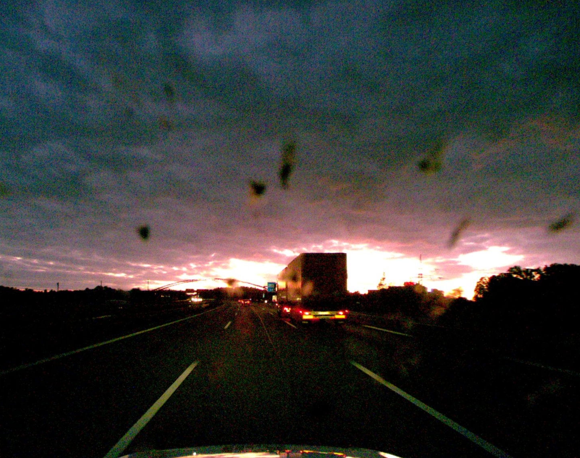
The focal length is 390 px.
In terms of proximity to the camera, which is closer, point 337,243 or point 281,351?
point 281,351

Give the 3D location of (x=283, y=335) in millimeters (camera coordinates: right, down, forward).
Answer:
(-215, 4129, 15125)

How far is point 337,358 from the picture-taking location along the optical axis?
30.7 ft

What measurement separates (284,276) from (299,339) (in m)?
17.1

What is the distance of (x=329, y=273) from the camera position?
20.4 meters

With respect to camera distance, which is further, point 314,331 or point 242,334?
point 314,331

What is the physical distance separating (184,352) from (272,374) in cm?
401

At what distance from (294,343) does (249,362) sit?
13.5 feet

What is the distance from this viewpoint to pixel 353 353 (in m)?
10.2

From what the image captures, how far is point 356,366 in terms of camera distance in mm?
8263

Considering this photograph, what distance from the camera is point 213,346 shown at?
38.6 ft

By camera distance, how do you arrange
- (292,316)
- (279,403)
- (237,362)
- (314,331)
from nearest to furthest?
1. (279,403)
2. (237,362)
3. (314,331)
4. (292,316)

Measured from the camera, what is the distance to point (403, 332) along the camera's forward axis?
16.4 meters

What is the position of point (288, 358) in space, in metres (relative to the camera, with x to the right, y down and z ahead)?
(0.00, 3.10, 9.26)

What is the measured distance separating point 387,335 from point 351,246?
6.36 m

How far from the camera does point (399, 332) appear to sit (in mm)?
16472

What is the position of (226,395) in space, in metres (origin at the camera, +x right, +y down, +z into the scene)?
(-0.97, 2.51, 5.69)

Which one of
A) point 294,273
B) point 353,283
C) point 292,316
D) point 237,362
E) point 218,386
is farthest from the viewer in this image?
point 292,316

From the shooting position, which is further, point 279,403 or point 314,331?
point 314,331

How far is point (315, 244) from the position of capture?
20524 mm

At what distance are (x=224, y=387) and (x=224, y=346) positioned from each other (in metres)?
5.91

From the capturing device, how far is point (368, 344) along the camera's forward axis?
12.2 m

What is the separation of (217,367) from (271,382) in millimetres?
2049
